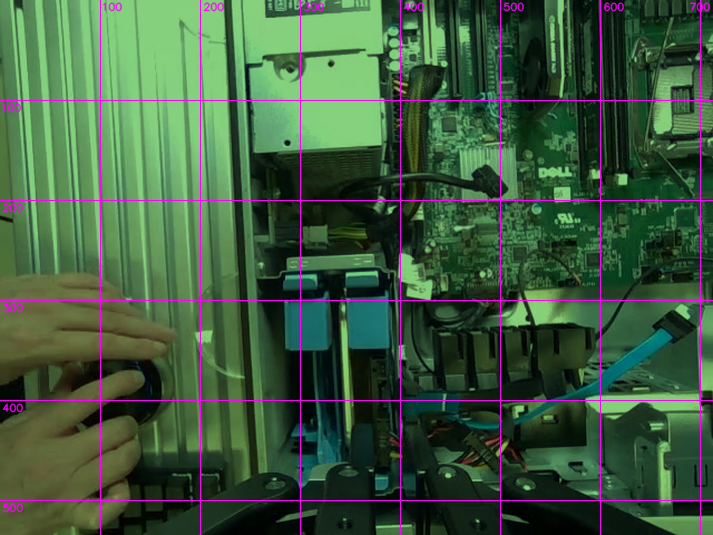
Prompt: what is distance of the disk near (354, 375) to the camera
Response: That's 230 mm.

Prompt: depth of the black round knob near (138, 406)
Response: Depth: 349 mm.

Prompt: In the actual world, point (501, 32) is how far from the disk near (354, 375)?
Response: Somewhere around 302 mm.

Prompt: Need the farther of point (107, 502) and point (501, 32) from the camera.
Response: It would be point (501, 32).

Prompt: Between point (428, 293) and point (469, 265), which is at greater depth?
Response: It's point (469, 265).

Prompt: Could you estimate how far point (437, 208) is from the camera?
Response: 359 mm.

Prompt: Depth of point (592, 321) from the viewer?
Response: I'd estimate 371 mm.

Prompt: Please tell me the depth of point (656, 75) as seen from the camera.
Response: Roughly 335 mm.

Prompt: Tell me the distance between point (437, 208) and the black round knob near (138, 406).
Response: I'd say 289 mm.

